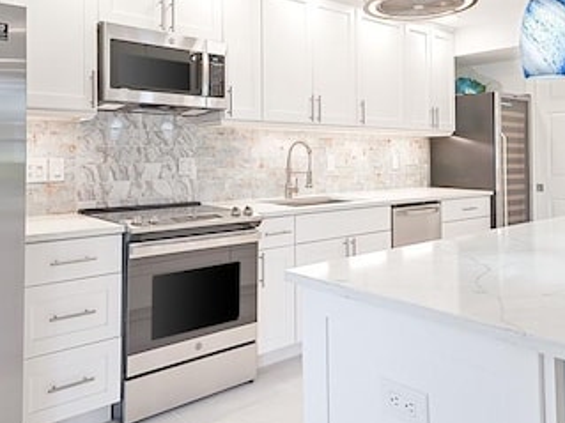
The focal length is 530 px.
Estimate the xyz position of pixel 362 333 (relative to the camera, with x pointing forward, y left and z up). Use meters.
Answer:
(1.25, -0.18, -0.27)

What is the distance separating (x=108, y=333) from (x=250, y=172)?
152cm

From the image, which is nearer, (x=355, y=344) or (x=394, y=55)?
(x=355, y=344)

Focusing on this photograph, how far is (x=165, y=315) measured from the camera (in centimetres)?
252

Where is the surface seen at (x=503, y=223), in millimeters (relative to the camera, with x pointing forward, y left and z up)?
(4352, -1785, -84)

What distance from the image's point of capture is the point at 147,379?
2.48 meters

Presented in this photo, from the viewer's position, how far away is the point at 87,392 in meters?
2.33

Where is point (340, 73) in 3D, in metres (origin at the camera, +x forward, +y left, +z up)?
(3.61, -0.41, 0.97)

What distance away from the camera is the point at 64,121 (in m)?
2.67

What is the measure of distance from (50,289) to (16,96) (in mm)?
805

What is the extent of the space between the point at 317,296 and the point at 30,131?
193 centimetres

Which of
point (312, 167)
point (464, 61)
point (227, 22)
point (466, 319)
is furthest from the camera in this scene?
point (464, 61)

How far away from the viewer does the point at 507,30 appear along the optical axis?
13.8 ft

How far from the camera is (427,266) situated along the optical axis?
1.45m

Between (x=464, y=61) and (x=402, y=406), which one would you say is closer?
(x=402, y=406)

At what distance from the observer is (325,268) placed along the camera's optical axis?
1.44 metres

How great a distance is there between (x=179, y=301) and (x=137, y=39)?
1309 mm

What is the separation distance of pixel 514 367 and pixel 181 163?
8.07 ft

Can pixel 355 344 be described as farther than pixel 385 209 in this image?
No

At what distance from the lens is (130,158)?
9.66 feet

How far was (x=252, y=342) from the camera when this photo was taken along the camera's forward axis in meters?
2.88

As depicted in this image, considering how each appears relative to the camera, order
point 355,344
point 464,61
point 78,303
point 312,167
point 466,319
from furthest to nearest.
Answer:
point 464,61, point 312,167, point 78,303, point 355,344, point 466,319

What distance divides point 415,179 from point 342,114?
1.37m
